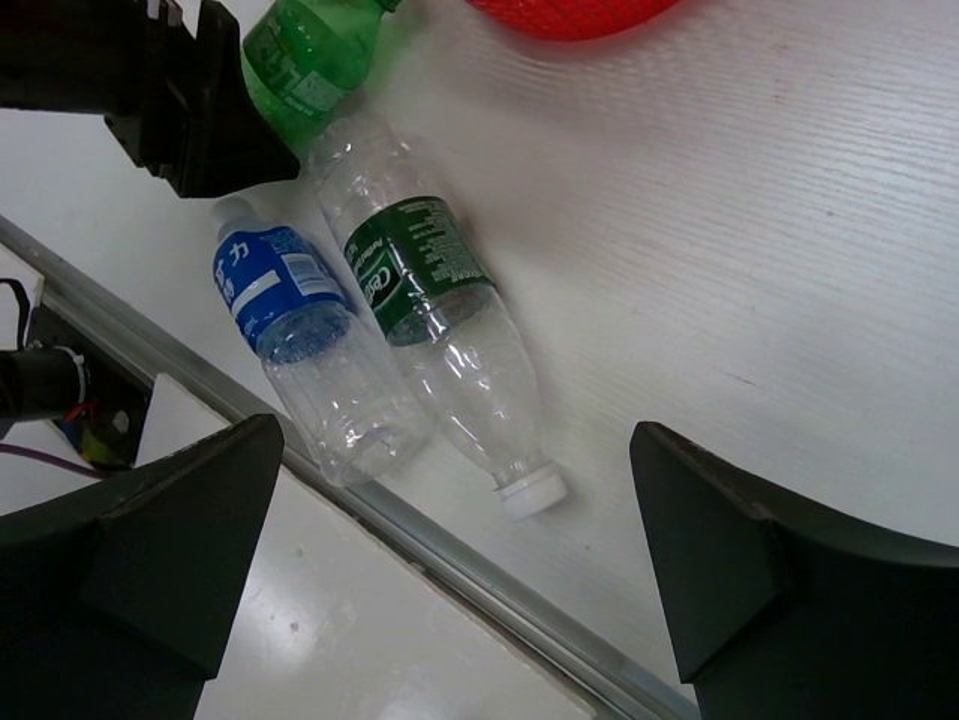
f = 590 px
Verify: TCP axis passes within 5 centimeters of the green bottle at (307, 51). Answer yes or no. no
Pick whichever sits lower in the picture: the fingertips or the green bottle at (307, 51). the fingertips
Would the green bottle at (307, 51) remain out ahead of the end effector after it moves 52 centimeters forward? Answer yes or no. no
